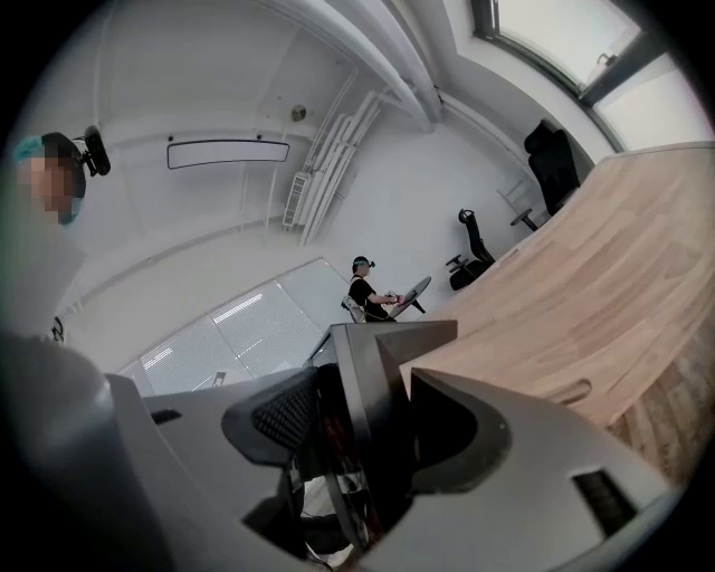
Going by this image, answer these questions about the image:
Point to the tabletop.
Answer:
(603, 289)

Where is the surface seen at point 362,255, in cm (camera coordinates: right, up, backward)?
(4.8, 57.0, -302.1)

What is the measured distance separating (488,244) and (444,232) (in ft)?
2.068

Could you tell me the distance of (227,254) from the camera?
2.303 meters

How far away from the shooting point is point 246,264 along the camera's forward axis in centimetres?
241.1

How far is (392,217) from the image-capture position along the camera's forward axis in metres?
2.482

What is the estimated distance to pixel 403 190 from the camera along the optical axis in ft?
7.349

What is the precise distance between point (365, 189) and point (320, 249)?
1.481m

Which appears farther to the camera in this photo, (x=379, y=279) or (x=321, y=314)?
(x=379, y=279)

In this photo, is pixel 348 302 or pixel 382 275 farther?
pixel 382 275

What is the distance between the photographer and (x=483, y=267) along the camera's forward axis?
169.8 cm

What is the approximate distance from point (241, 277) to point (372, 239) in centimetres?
218.3

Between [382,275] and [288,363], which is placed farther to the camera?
[382,275]

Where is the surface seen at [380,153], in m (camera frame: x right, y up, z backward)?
(0.312, 2.031, -2.176)

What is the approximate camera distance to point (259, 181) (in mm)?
2135

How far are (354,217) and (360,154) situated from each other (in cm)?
105.6

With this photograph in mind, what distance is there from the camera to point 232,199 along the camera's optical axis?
2.021 m

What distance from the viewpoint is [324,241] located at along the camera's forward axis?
3.410m
